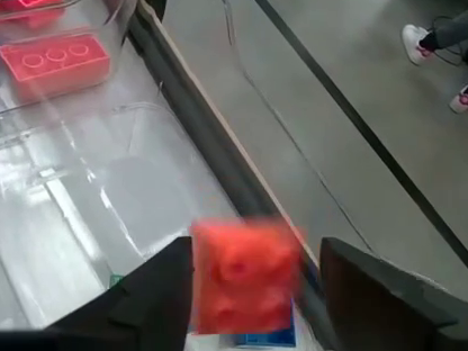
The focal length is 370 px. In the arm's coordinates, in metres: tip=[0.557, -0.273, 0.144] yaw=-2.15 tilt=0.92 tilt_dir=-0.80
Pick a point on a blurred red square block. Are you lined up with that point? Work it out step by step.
Blurred red square block: at (246, 275)
Spot straight below the gripper: (171, 334)
Offset right in the picture ≈ -0.006 m, ignoring height (the point only appears right of the landing spot because of the viewpoint)
Offset up in the picture ≈ -0.010 m, ignoring height (the point only appears above the landing spot because of the viewpoint)
Picture right, in the arm's axes = (cos(yaw), sin(yaw)) = (cos(-2.15), sin(-2.15)) = (-0.547, -0.837)
Picture up, in the arm's axes = (-sin(yaw), cos(yaw)) = (0.837, -0.547)
Move = offset right × picture right + offset up × picture up = -0.006 × (-0.547, -0.837) + (-0.010) × (0.837, -0.547) = (-0.005, 0.010) m
Target = tip + move = (0.557, -0.273) + (-0.005, 0.010) = (0.552, -0.263) m
Distance to move = √((-0.005)² + 0.010²) = 0.011 m
Lined up (within 0.02 m)? 0.011 < 0.02, so yes
